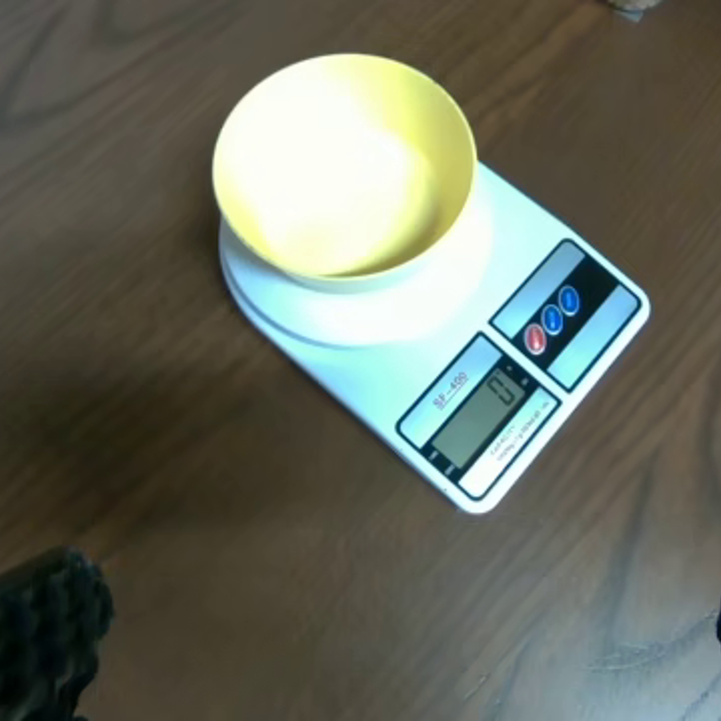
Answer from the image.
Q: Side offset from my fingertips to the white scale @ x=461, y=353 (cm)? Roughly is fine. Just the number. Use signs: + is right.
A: 2
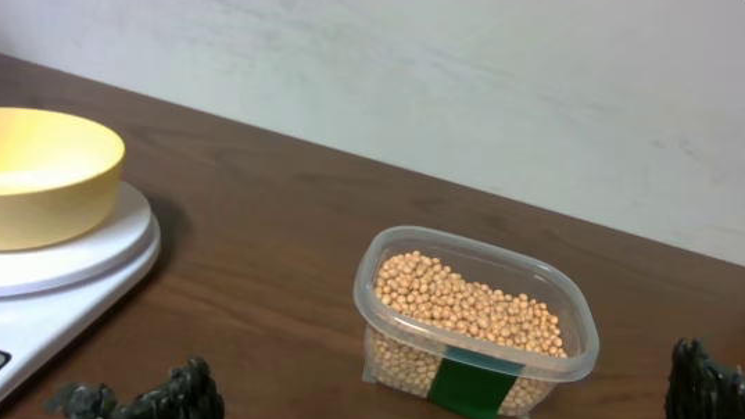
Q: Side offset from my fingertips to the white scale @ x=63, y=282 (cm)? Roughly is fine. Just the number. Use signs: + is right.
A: -22
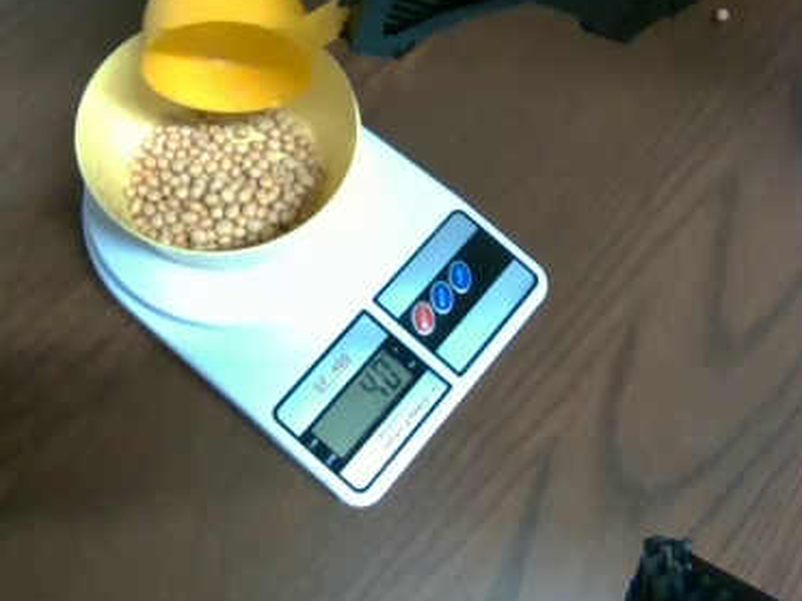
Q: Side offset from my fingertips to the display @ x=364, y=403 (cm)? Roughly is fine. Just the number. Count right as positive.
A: 3
